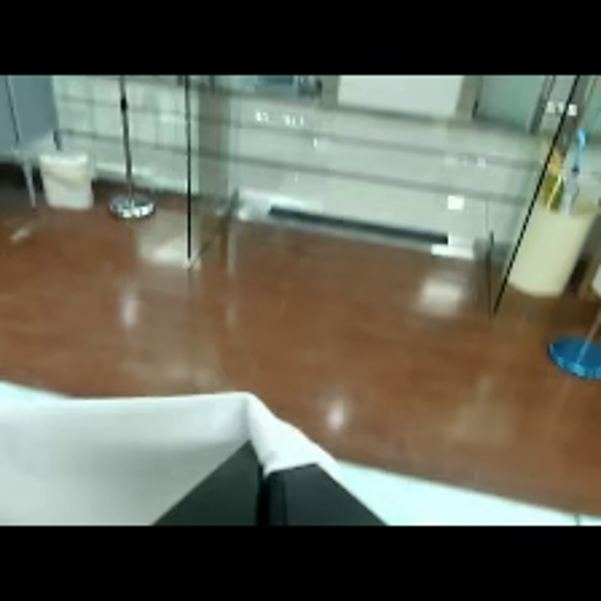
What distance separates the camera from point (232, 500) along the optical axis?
144mm

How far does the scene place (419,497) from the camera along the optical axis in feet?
2.889

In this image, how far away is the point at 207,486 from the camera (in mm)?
152

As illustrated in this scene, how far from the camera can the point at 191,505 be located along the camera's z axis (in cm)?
13.9
